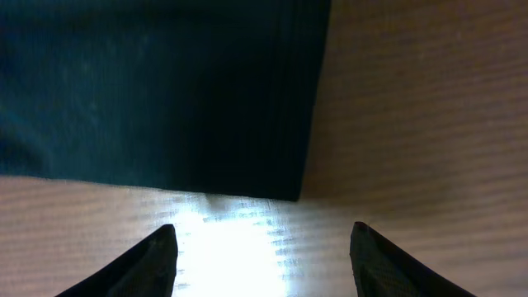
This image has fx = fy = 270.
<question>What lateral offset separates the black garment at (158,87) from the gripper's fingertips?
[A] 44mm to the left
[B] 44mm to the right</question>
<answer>A</answer>
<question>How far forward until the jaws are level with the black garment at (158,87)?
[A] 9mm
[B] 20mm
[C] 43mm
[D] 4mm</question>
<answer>C</answer>
